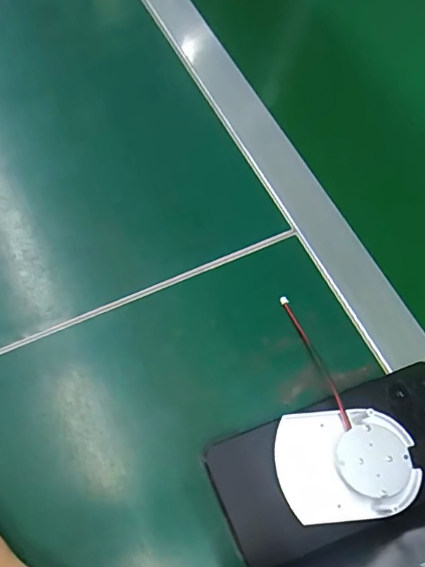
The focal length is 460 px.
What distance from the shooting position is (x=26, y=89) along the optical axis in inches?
15.44

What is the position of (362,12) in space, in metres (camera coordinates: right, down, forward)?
(0.277, -0.509, 0.994)

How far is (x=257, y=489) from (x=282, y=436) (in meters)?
0.03

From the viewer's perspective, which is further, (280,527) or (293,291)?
(293,291)

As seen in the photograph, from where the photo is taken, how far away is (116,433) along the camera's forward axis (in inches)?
10.90

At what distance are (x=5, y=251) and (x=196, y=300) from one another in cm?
14.2

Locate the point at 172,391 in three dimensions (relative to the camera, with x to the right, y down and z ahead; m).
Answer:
(-0.026, 0.071, 0.293)

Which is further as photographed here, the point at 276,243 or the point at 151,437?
the point at 276,243

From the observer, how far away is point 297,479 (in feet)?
0.85

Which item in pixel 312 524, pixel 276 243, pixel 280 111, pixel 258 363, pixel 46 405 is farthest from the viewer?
pixel 280 111

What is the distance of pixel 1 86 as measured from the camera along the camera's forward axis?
392 millimetres

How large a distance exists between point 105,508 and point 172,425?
64 millimetres

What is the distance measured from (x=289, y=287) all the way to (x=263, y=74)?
87.6 centimetres

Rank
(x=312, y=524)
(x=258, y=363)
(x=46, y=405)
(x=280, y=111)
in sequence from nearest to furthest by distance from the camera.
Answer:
(x=312, y=524)
(x=46, y=405)
(x=258, y=363)
(x=280, y=111)

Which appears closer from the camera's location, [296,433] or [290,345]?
[296,433]

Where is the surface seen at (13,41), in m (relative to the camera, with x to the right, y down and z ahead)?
(-0.174, -0.207, 0.403)

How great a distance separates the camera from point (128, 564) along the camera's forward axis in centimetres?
24.6

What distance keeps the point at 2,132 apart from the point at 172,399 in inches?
10.00

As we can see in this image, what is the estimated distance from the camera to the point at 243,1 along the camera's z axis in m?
0.89

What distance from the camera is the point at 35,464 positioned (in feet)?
0.87

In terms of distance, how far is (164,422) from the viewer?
0.28 meters

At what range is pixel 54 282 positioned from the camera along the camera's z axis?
323 mm

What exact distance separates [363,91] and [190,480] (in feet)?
3.68
